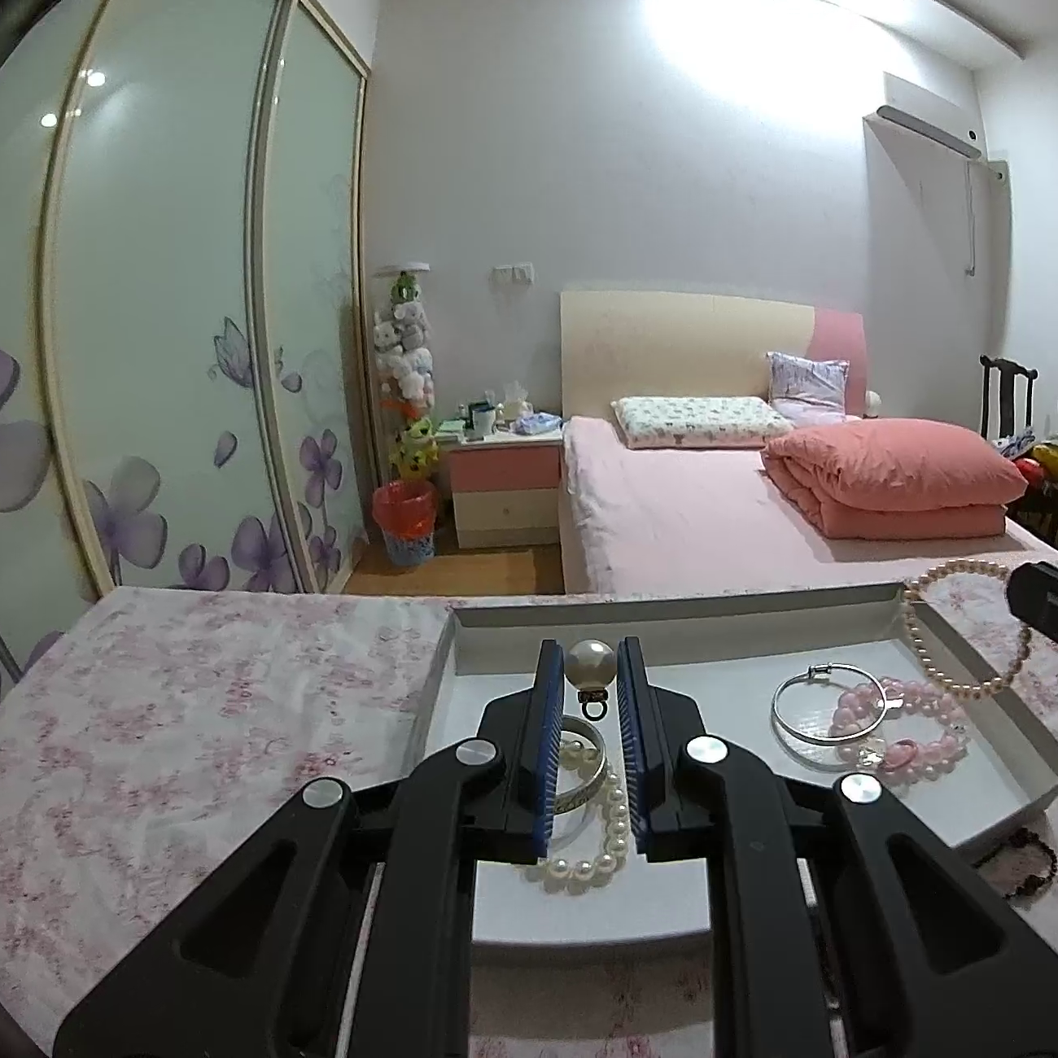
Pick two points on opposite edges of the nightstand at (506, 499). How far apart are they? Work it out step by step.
Actual size ≈ 46.5 cm
Edges: (502, 432), (510, 545)
Size in the image = √((510 - 502)² + (545 - 432)²) = 113 px
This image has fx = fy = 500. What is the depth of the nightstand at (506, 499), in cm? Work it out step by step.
Depth = focal length · actual size / size in the image = 500 · 46.5 / 113 = 205.8 cm
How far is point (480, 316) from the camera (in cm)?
199.9
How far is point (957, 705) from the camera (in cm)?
23.2
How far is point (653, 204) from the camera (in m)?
1.86
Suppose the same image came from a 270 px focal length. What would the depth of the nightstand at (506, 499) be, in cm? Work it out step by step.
Depth = focal length · actual size / size in the image = 270 · 46.5 / 113 = 111.1 cm
